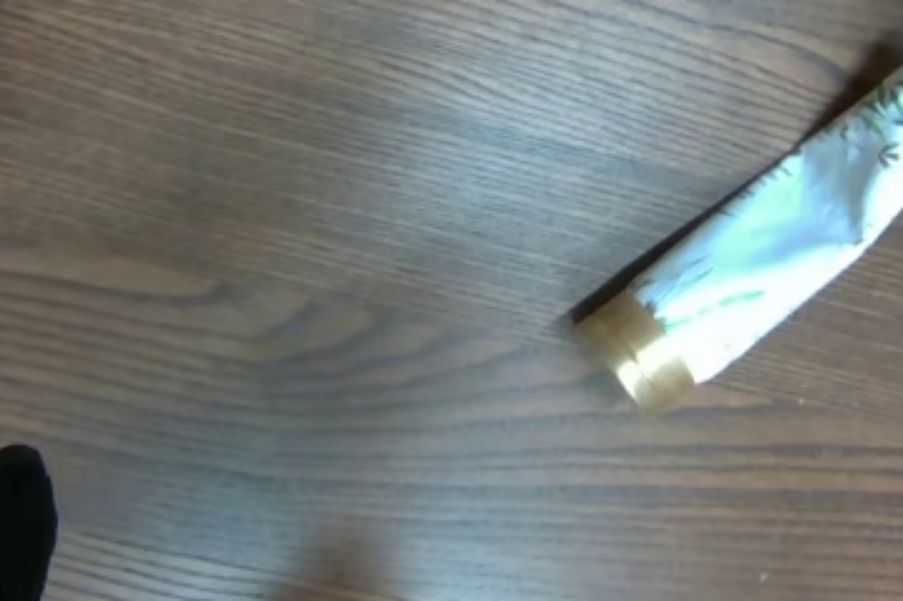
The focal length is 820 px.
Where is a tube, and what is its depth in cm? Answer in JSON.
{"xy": [808, 215], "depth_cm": 34.3}
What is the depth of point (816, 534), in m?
0.37
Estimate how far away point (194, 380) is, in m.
0.34
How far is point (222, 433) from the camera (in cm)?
34.7
